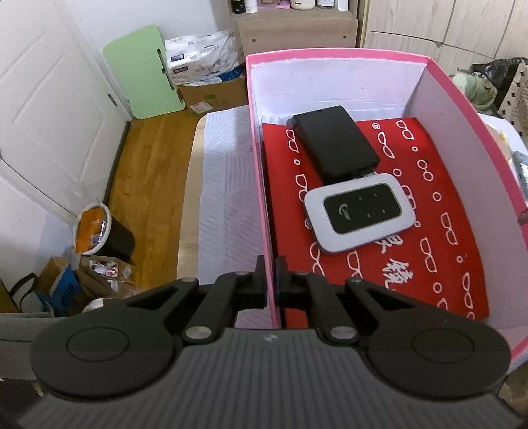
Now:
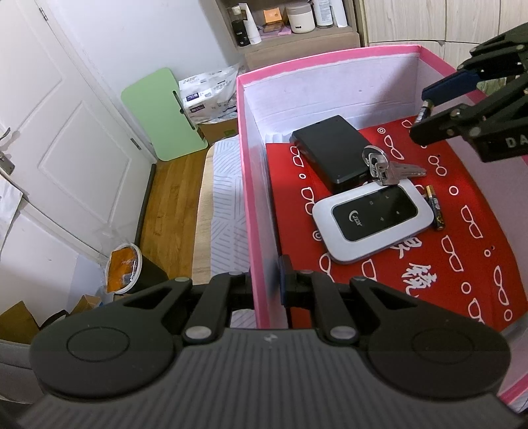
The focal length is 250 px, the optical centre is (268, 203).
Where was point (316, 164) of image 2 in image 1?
[311, 151]
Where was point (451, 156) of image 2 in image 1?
[439, 163]
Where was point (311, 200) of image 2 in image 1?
[304, 188]
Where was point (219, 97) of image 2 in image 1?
[204, 60]
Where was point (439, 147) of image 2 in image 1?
[428, 153]
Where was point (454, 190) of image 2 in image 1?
[437, 196]
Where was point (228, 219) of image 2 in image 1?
[218, 195]
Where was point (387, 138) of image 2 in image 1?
[380, 134]
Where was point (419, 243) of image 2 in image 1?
[400, 241]
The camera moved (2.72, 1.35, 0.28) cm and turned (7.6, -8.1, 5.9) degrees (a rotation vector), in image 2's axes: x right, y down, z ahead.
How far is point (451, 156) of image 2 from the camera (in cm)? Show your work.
Same point in image 1: (439, 163)
Lens distortion: too large to triangulate
Estimated depth ≈ 20.2 cm
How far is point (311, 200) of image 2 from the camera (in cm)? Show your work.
Same point in image 1: (304, 188)
Lens distortion: small
With the camera's turn undone = (304, 188) rotated by (-7.6, 8.1, -5.9) degrees = (341, 216)
Disparity in x = 341 - 311 = 30 px
Pixels from centre = 341 - 268 = 73 px
Depth = (focal length · move right - pixels from centre · move ahead) / disparity = (250 · 2.72 - 73 · 0.28) / 30 = (680 - 20.44) / 30 = 659.56 / 30 = 22.0 cm
